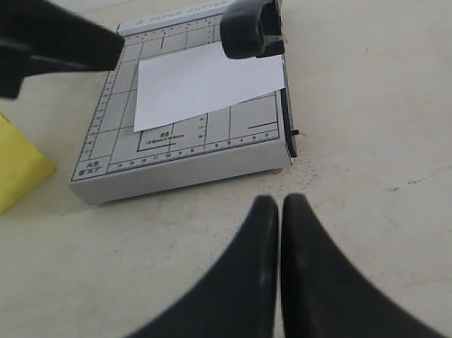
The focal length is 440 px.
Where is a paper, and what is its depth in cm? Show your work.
Position in the image: (192, 82)
Endpoints: (137, 97), (282, 60)
Apparent size = √((282 − 137)² + (97 − 60)²) = 150 px
True size ≈ 13.8 cm
Depth = focal length × true size ÷ apparent size = 440 × 13.8 ÷ 150 = 40.5 cm
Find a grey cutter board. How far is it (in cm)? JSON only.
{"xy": [240, 139], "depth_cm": 34.1}
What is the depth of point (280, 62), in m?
0.398
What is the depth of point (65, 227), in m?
0.371
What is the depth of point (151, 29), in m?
0.494
